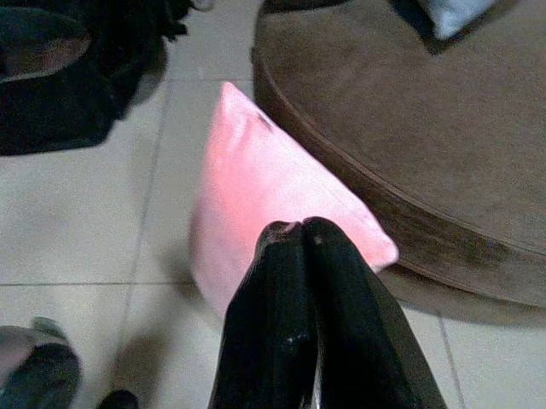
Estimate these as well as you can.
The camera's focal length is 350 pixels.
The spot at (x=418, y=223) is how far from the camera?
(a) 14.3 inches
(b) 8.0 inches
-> a
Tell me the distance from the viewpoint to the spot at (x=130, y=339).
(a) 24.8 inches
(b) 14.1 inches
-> a
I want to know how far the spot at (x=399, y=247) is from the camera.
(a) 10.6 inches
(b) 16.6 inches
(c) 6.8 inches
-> b
